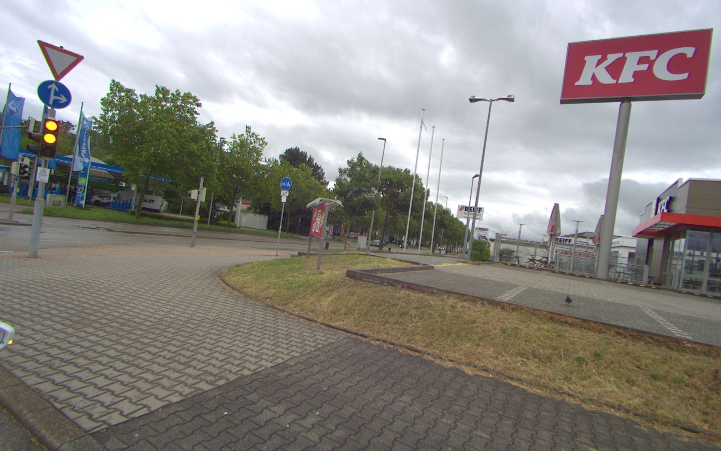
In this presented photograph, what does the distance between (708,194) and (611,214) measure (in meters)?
4.04

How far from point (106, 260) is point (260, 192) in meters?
40.7

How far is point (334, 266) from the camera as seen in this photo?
32.0 feet

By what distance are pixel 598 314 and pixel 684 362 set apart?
2.11 meters

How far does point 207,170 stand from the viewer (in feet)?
120

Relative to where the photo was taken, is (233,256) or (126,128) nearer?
(233,256)

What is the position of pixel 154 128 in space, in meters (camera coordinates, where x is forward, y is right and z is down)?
(30.89, -17.32, -8.57)

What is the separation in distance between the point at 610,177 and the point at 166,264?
67.2 ft

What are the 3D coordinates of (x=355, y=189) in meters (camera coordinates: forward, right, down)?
(29.11, -0.56, -3.50)

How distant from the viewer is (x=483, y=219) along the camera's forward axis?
138ft

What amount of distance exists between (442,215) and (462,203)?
1807 centimetres

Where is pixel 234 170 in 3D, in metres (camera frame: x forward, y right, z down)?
(44.08, -15.16, -7.44)

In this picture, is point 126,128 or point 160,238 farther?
point 126,128

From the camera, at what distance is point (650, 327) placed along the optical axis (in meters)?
5.73

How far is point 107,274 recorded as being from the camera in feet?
23.9

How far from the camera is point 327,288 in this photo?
6627 millimetres

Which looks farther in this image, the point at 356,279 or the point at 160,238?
the point at 160,238

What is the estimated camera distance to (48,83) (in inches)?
322

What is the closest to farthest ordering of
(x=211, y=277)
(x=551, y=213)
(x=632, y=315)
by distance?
(x=632, y=315), (x=211, y=277), (x=551, y=213)

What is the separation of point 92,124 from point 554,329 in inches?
1523

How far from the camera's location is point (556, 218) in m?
24.7

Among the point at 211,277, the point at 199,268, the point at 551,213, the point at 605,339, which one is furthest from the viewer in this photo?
the point at 551,213

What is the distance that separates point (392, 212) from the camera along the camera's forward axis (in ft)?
137
